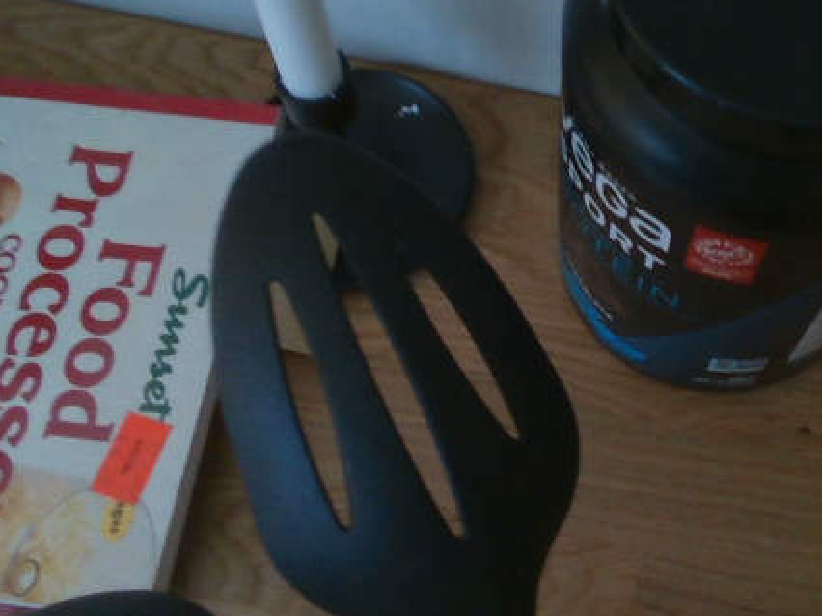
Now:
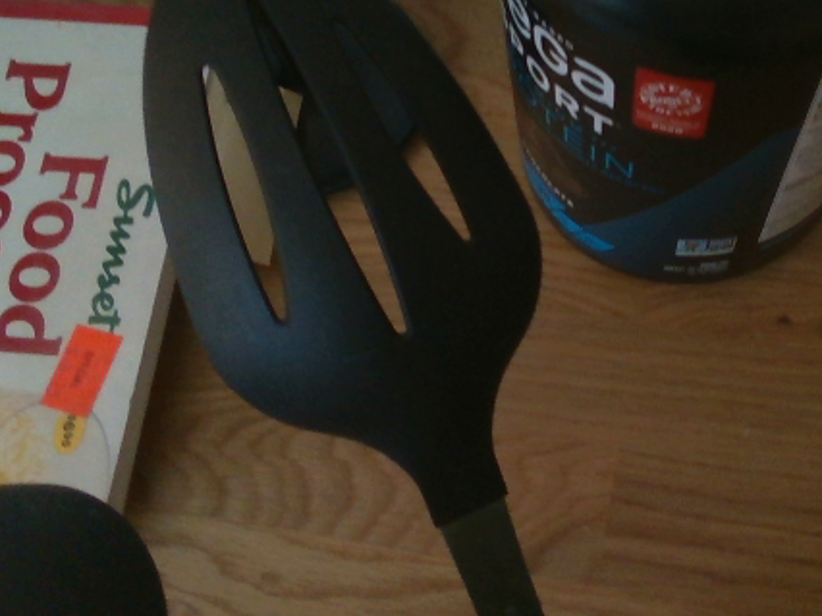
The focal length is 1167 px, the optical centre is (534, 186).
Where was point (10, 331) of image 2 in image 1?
[64, 415]
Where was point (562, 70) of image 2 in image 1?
[621, 214]
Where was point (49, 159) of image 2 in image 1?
[108, 245]
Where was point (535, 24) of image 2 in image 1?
[599, 172]
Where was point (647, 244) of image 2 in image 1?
[681, 359]
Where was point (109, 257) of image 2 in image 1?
[162, 346]
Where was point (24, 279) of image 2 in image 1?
[79, 363]
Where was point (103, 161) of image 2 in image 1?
[160, 249]
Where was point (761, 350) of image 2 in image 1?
[783, 460]
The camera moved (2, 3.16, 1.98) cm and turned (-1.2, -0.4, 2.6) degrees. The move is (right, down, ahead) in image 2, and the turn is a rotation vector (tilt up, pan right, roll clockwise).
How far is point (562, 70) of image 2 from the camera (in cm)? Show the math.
In image 1: (621, 214)
Lens distortion: small
Without the rotation = (621, 214) rotated by (1.2, 0.4, -2.6) degrees = (630, 185)
Disparity in y = 185 - 70 = 115 px
Pixels from centre = 185 - 186 = -1 px
Depth = (focal length × move down - pixels from centre × move ahead) / disparity = (1167 × 3.16 - (-1) × 1.98) / 115 = (3687.72 - (-1.98)) / 115 = 3689.7 / 115 = 32.1 cm
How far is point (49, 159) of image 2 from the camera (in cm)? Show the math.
In image 1: (108, 245)
Lens distortion: small
Without the rotation = (108, 245) rotated by (1.2, 0.4, -2.6) degrees = (120, 239)
Disparity in y = 239 - 159 = 80 px
Pixels from centre = 239 - 186 = 53 px
Depth = (focal length × move down - pixels from centre × move ahead) / disparity = (1167 × 3.16 - 53 × 1.98) / 80 = (3687.72 - 104.94) / 80 = 3582.78 / 80 = 44.8 cm
